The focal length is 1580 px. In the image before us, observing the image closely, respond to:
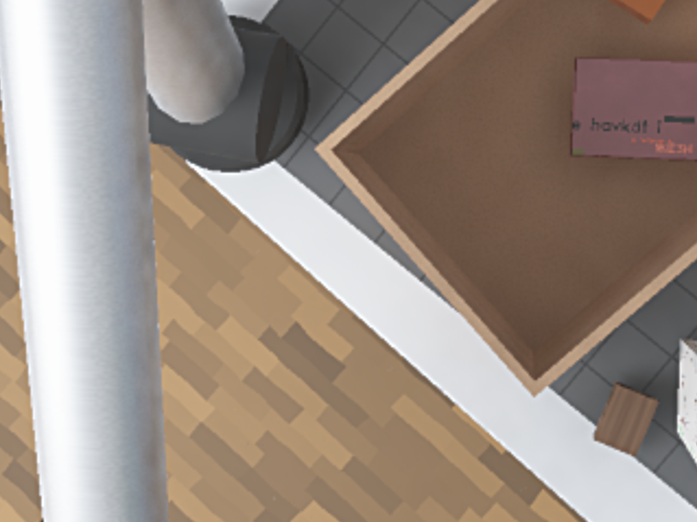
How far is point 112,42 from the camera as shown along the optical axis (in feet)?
2.170

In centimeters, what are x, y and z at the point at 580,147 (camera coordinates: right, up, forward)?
(15.8, 7.7, 107.7)

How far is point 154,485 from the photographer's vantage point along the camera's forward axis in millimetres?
784

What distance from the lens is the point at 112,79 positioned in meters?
0.669

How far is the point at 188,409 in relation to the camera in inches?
77.66

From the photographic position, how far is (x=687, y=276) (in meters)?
1.105

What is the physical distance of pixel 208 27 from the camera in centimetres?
86.1

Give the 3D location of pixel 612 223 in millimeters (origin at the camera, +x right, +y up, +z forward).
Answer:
(185, 26, 1105)

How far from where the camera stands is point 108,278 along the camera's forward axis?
0.712 metres

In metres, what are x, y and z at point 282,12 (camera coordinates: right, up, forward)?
(-0.047, 0.178, 1.126)

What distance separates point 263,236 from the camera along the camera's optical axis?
6.401 ft

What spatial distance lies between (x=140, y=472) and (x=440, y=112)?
43.3 centimetres

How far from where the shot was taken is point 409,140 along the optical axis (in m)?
1.118
